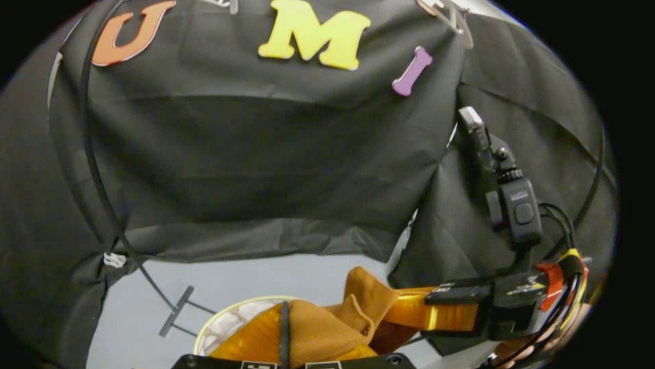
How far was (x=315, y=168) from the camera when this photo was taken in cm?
81.7

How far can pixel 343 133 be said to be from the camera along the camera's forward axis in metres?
0.754

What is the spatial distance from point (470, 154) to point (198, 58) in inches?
41.18

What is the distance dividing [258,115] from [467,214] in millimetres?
874

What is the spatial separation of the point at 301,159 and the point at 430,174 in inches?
24.55

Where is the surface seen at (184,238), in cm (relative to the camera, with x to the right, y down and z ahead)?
(-61.6, 25.4, 76.0)

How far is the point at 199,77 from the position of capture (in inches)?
17.68

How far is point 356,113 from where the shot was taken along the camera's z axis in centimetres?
71.2

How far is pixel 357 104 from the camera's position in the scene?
0.690 meters

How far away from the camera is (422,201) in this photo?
3.344 ft

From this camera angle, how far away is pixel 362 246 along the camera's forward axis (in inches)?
44.18

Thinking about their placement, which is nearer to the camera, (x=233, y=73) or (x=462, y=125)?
(x=233, y=73)

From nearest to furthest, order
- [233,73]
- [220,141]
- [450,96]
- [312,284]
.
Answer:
1. [233,73]
2. [220,141]
3. [450,96]
4. [312,284]

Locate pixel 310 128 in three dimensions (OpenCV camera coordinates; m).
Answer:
(-0.051, -0.213, 0.694)

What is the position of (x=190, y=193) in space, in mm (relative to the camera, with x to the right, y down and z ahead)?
(-495, 25, 669)

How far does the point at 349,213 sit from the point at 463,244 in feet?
1.882

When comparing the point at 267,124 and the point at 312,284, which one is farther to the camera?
the point at 312,284

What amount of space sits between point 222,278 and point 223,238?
0.701 feet

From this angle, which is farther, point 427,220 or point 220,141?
point 427,220

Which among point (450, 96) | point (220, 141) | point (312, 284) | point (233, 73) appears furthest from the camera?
point (312, 284)

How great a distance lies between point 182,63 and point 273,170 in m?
0.521

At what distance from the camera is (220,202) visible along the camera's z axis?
751 millimetres

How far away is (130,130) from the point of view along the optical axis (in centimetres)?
43.0
